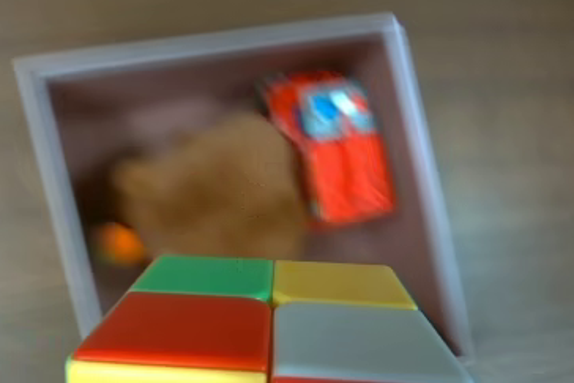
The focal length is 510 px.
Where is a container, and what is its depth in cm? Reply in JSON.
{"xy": [114, 96], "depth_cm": 28.9}
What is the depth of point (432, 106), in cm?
38.3
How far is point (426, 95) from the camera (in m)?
0.382
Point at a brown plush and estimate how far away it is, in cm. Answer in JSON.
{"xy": [212, 204], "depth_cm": 26.2}
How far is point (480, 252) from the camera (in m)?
0.392
